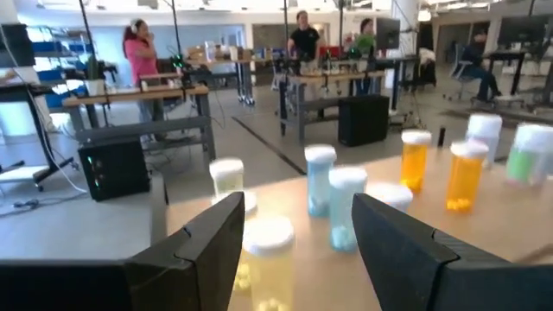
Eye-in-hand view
Q: Along the viewing direction, how far away is the spot at (326, 27)? No need to be exact. Use a full sentence.
A: The spot at (326, 27) appears at a camera distance of 4.3 metres.
Q: Find the distance between the spot at (98, 144) and the camera. No need to be exact. Use a full sentence.
A: Seen from the camera, the spot at (98, 144) lies at a depth of 2.2 metres.
Q: What distance separates the spot at (98, 144) from the spot at (334, 126)? No need to be exact. Use a full sentence.
A: Taking depth into account, the spot at (98, 144) and the spot at (334, 126) are 2.9 metres apart.
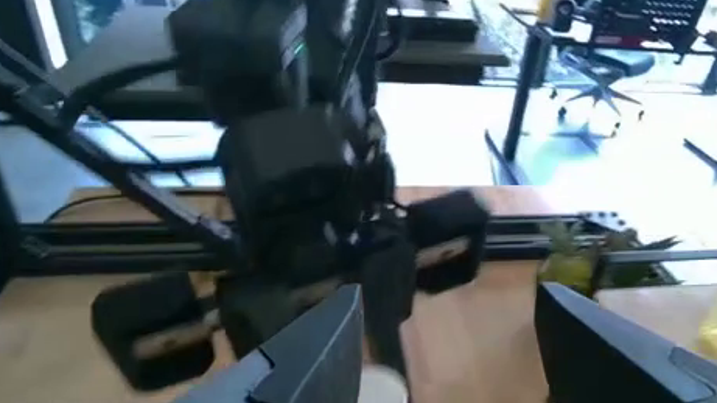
Q: Along the viewing direction, how far away is the spot at (56, 11)? No need to be exact. Use a full sentence.
A: The spot at (56, 11) appears at a camera distance of 3.1 metres.
Q: Find the distance between the spot at (125, 329) and the camera. No need to be exact. Use a full sentence.
A: Seen from the camera, the spot at (125, 329) lies at a depth of 0.2 metres.
Q: What distance separates the spot at (467, 196) from the spot at (56, 11)? No need to be exact. Use a full sentence.
A: Taking depth into account, the spot at (467, 196) and the spot at (56, 11) are 3.6 metres apart.
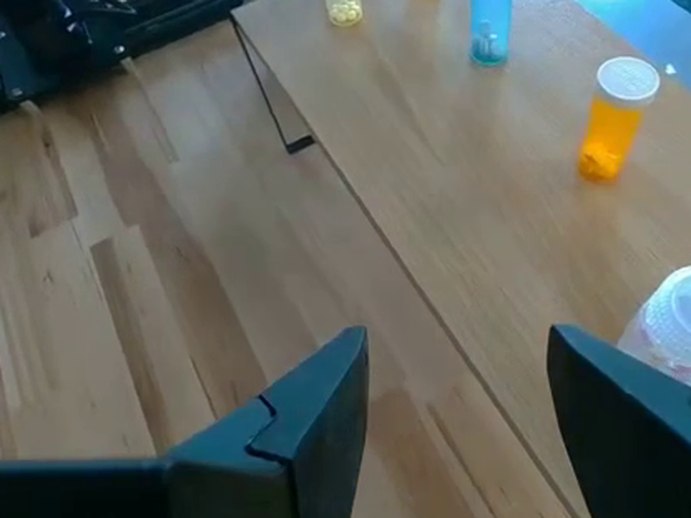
Q: Along the viewing direction, how far away is the spot at (547, 432)? No need to be exact. Use a full sentence.
A: The spot at (547, 432) appears at a camera distance of 0.2 metres.
Q: Find the distance between the spot at (444, 48) and the camera. No need to be exact. Use a full sentence.
A: Seen from the camera, the spot at (444, 48) lies at a depth of 0.3 metres.
Q: What distance separates the spot at (547, 432) from the spot at (155, 283)? No need to be exact. Use a full sentence.
A: Taking depth into account, the spot at (547, 432) and the spot at (155, 283) are 0.3 metres apart.
